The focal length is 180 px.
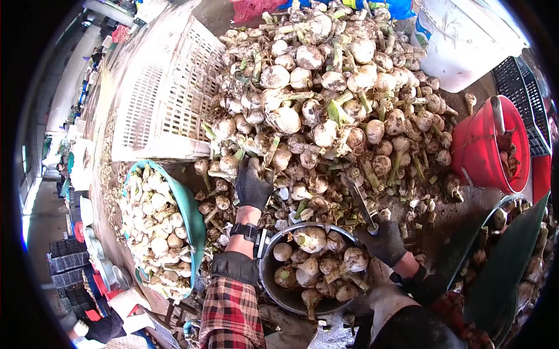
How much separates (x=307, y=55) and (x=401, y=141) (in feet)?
0.925

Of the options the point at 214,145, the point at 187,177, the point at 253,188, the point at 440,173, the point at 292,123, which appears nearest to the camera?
the point at 292,123

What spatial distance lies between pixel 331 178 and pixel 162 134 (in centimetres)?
47.2

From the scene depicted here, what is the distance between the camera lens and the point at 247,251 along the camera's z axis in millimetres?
306

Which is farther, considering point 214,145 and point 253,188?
point 214,145

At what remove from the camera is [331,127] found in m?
0.330

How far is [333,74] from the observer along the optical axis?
293 millimetres

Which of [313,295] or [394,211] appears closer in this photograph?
[313,295]

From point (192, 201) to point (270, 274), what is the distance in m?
0.367

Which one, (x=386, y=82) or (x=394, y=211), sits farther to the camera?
(x=394, y=211)

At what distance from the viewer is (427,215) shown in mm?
418

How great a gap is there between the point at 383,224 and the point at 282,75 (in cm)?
35.7

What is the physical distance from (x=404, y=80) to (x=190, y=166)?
0.771 meters

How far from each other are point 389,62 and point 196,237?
72.8 centimetres

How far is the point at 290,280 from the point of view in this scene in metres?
0.418

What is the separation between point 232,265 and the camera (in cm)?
26.4

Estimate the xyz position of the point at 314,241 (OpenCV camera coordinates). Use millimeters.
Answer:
(48, 133, 368)

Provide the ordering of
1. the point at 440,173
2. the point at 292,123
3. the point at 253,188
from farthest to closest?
the point at 440,173 → the point at 253,188 → the point at 292,123

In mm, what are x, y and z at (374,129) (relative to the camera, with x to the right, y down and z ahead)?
(173, -106, 336)

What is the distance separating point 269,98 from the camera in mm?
318

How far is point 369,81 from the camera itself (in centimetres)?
28.3

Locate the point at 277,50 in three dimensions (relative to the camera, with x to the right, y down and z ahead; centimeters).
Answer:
(-3.3, -28.9, 32.3)

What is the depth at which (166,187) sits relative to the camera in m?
0.457
